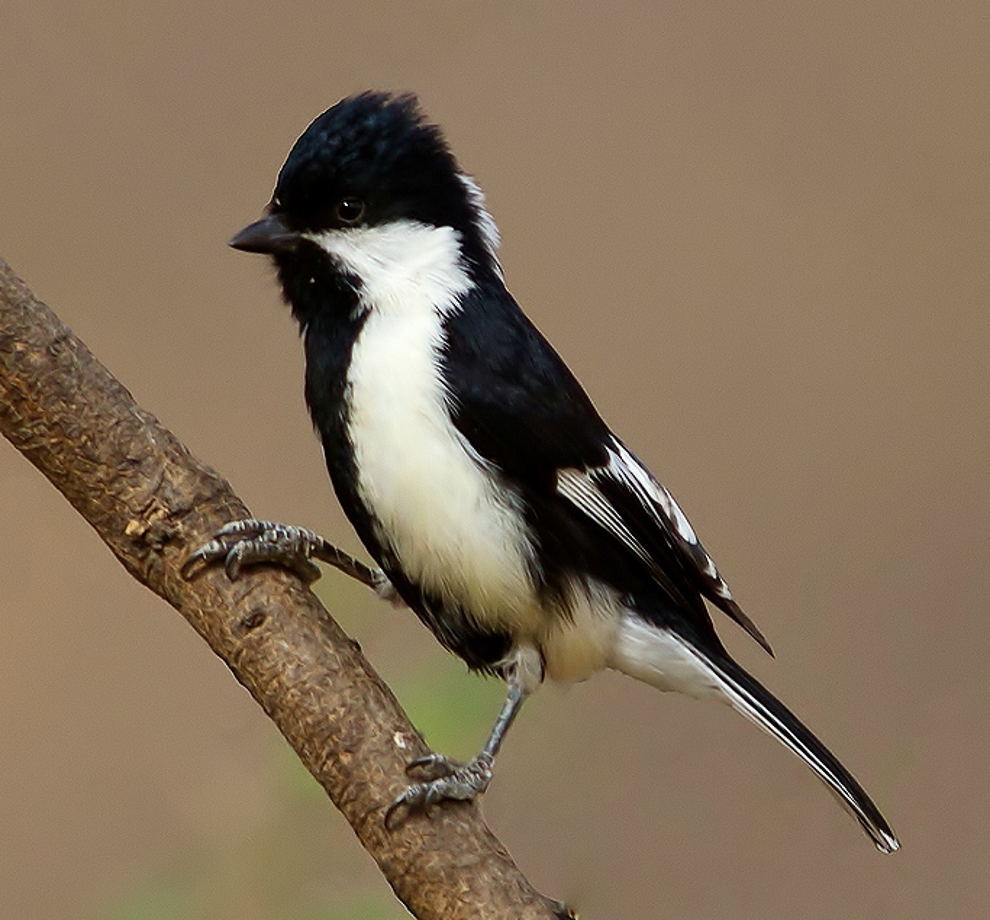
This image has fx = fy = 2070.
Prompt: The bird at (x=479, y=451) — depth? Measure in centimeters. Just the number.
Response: 26.3

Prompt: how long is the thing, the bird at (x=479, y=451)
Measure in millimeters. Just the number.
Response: 119

